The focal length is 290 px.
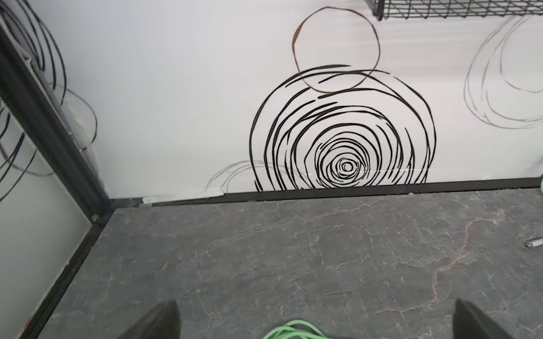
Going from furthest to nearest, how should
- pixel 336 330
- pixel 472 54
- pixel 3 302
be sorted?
pixel 3 302 > pixel 472 54 > pixel 336 330

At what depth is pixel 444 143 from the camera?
1.501 feet

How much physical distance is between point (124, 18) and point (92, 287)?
0.328 metres

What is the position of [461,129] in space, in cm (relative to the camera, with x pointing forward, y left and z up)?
(43.8, -31.2, 6.1)

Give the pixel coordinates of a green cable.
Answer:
(308,337)

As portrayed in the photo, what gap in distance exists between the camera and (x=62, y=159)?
492mm

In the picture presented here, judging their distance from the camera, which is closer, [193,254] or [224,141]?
[193,254]

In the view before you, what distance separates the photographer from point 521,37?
344mm

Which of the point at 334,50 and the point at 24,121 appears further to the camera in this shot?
the point at 24,121

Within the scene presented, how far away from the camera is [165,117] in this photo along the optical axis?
48.5 cm

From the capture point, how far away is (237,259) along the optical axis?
427 mm

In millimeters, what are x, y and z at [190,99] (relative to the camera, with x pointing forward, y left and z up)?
(463, 120, 101)

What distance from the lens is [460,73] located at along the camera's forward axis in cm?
38.6

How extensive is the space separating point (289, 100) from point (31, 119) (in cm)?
35.0

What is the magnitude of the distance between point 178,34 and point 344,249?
0.355 metres

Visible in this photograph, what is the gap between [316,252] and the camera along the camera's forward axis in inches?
16.31

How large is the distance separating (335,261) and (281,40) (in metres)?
0.290

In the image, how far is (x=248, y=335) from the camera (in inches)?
13.97
